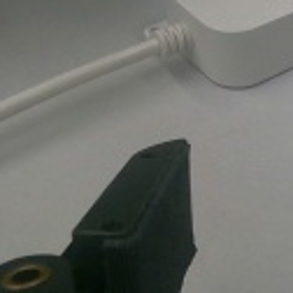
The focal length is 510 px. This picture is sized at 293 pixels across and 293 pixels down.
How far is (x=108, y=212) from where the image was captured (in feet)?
0.257

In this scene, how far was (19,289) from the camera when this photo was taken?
71mm

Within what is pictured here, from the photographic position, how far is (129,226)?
0.073m

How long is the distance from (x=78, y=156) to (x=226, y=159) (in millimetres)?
60

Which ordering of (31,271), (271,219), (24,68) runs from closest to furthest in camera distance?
(31,271) → (271,219) → (24,68)

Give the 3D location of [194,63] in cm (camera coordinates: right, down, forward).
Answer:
(2.4, -4.0, 24.7)

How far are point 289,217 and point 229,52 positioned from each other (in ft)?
0.260

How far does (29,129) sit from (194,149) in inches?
2.88

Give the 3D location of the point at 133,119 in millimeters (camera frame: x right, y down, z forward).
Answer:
(-4, -12, 227)

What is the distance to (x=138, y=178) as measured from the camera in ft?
0.290

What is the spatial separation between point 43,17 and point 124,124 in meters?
0.106

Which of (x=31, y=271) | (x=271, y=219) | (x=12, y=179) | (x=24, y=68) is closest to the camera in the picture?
(x=31, y=271)

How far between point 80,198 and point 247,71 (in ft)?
0.292

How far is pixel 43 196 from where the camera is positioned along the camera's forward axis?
20.6 cm

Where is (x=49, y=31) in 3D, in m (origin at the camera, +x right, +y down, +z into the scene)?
(-0.049, -0.061, 0.287)

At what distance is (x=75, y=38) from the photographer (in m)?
0.279

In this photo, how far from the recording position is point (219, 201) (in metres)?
0.188

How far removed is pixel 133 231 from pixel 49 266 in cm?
1.2

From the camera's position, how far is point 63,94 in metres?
0.248

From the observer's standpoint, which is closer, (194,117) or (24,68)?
(194,117)

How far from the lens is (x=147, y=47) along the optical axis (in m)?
0.231

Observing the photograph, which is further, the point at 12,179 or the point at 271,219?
the point at 12,179
